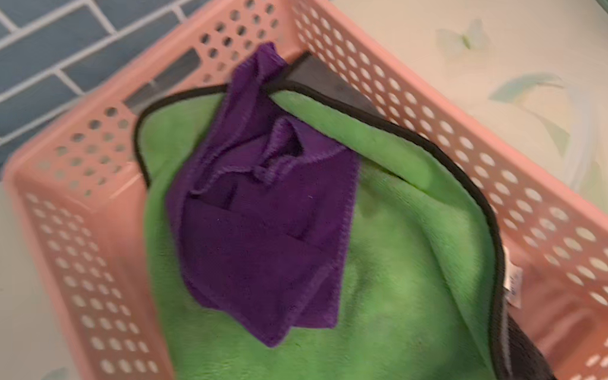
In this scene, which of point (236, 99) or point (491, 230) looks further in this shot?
point (236, 99)

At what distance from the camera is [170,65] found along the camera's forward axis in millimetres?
325

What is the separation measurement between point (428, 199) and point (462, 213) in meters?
0.022

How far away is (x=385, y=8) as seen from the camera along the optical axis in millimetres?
366

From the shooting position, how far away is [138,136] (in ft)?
1.067

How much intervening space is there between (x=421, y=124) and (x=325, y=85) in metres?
0.094

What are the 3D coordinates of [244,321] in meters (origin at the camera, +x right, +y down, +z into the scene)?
(-0.038, 0.078, 0.265)

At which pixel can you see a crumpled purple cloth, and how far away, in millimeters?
(271, 225), 292 millimeters

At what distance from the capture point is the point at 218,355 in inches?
10.42

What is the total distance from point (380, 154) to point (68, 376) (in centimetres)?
27.8

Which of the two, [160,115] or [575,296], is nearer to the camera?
[575,296]

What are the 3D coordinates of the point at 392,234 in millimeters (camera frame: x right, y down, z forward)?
(60, 28, 274)

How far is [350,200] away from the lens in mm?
284

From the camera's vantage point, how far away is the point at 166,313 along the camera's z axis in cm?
29.3

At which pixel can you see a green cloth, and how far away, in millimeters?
(363, 306), 266 millimeters

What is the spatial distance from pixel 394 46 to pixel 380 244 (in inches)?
6.86

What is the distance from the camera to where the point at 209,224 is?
11.52 inches

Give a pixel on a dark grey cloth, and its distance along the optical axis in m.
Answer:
(327, 77), 0.327 m

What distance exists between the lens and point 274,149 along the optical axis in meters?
0.310

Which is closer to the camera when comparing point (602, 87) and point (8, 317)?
point (602, 87)
